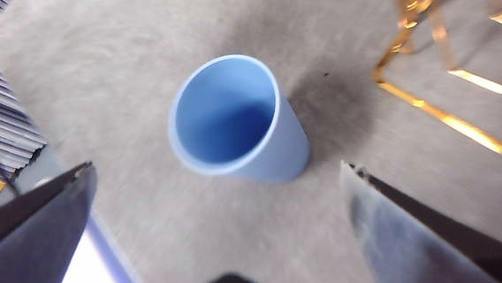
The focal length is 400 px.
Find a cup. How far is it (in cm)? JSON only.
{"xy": [233, 126], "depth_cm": 33.7}
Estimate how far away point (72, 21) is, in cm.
57.2
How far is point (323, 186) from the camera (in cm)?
31.9
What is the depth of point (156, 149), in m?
0.413
